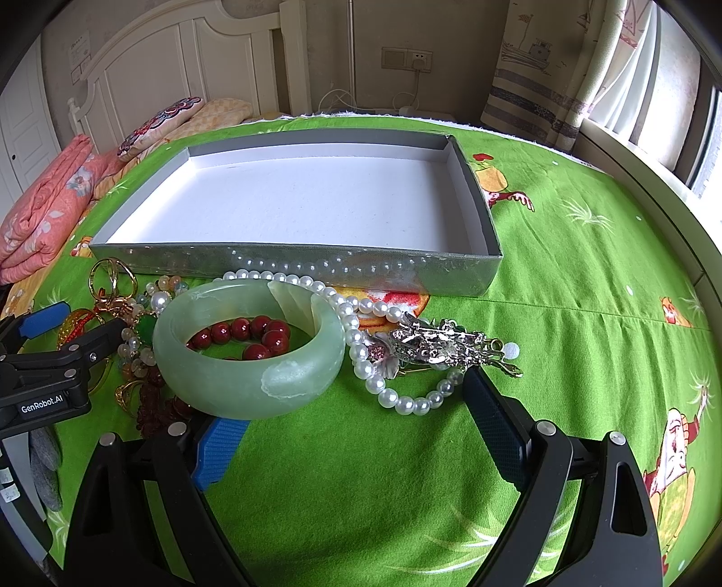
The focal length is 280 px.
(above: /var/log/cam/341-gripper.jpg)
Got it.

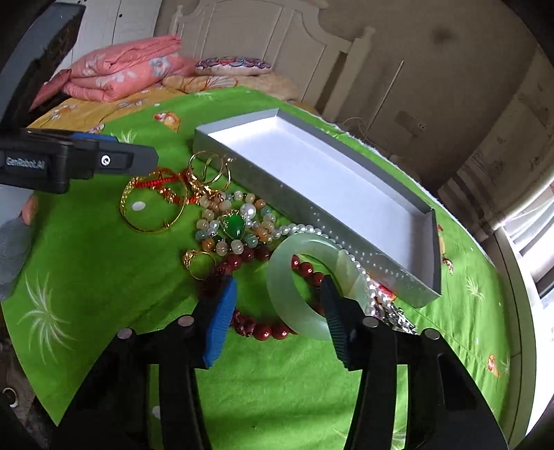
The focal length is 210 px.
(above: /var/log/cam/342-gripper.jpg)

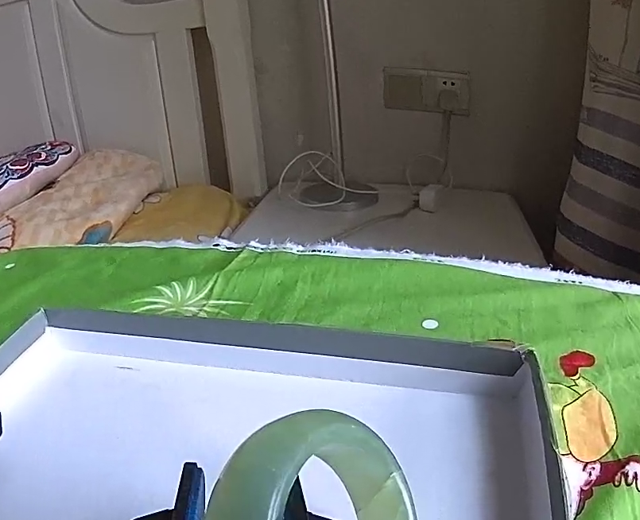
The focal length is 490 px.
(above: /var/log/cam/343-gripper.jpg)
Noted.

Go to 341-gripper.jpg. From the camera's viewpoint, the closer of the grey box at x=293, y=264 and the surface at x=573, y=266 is the grey box at x=293, y=264.
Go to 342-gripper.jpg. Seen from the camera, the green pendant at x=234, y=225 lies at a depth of 160 millimetres.
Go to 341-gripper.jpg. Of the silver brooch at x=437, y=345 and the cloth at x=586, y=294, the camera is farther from the cloth.
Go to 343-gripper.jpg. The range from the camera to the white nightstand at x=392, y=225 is 821 millimetres.
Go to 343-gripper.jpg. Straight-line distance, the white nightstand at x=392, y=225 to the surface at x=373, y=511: 718 millimetres.
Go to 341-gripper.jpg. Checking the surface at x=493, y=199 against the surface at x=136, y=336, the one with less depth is the surface at x=136, y=336.
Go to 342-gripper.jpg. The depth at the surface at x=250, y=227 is 171 millimetres.
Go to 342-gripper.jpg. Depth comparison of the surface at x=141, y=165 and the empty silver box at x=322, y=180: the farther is the empty silver box at x=322, y=180.
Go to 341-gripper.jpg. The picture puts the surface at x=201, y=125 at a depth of 650 millimetres.
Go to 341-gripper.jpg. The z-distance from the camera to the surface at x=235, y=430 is 83 millimetres.
